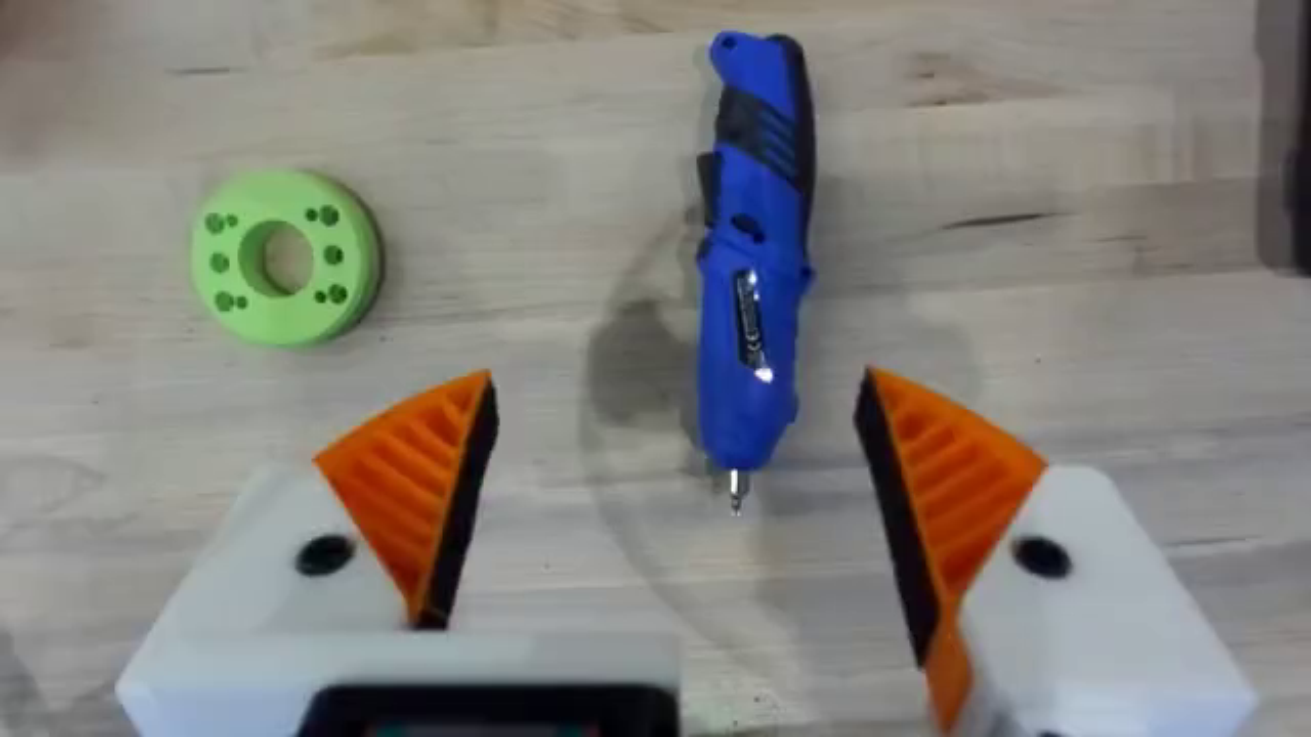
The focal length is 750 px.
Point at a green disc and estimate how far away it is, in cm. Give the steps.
Location: (267, 201)
Opposite edges: (191, 257), (377, 257)
Apparent size = 377 − 191 = 186 px
True size ≈ 9.1 cm
Distance from the camera = focal length × true size / apparent size = 750 × 9.1 / 186 = 36.7 cm
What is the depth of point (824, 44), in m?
0.369
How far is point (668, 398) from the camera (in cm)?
38.9
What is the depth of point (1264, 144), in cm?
36.7
